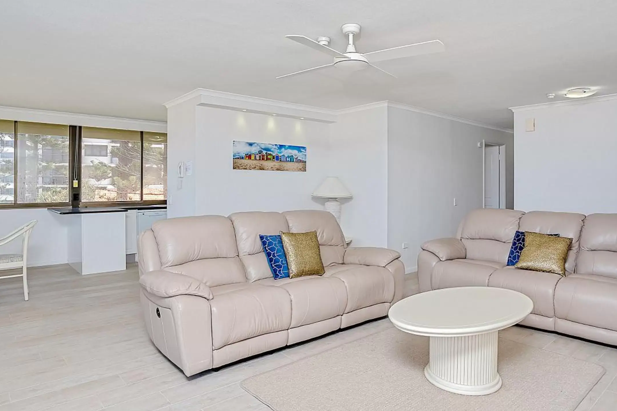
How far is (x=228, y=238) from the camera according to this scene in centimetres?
368

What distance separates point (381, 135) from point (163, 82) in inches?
112

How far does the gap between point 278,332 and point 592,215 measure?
3.19m

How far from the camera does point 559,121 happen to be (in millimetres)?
5471

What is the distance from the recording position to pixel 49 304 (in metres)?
4.54

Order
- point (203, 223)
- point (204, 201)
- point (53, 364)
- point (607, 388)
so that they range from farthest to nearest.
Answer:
1. point (204, 201)
2. point (203, 223)
3. point (53, 364)
4. point (607, 388)

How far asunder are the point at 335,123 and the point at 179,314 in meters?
4.48

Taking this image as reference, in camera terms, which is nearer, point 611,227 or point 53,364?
point 53,364

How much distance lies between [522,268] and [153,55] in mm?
3800

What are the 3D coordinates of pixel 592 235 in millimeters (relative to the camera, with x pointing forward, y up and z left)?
(3866, -280, -2638)

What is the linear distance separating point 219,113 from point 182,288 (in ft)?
10.4

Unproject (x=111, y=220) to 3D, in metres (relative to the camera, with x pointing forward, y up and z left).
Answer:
(6.27, -0.22, 2.88)

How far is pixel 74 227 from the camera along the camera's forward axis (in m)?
6.71

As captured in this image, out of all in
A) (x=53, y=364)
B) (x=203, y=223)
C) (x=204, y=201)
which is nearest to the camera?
(x=53, y=364)

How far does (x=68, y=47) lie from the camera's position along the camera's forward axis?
3.53m

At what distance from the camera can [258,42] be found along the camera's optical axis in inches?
133

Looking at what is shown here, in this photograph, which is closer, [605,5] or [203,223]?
[605,5]

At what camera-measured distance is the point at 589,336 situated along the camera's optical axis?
10.6 feet

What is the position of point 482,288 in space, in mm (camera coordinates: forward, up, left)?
(3200, -636, -1327)

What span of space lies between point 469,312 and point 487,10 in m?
1.94

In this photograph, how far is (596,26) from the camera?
2970mm

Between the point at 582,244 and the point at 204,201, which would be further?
the point at 204,201

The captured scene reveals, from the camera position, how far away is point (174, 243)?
3.35 meters
